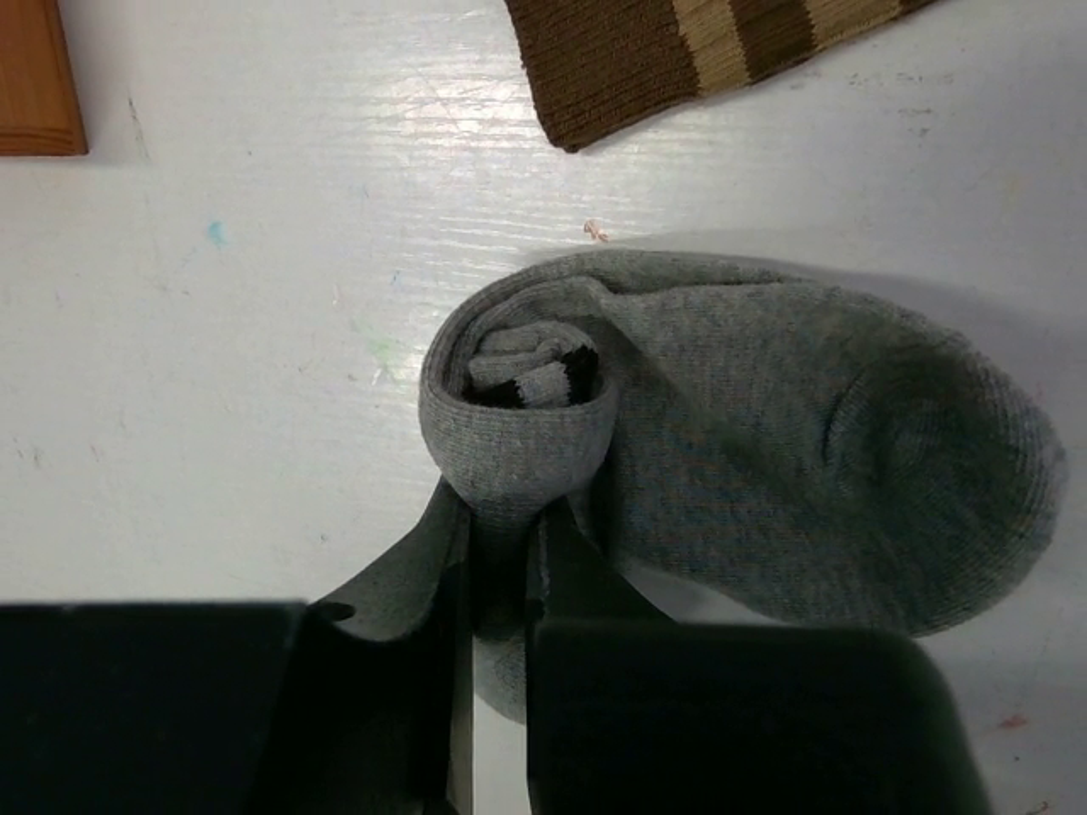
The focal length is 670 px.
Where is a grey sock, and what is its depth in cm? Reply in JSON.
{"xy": [799, 460], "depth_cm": 13.0}
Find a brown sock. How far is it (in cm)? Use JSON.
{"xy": [680, 51], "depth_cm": 11.7}
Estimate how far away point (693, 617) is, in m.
0.170
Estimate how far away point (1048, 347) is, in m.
0.124
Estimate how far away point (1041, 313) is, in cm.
12.3
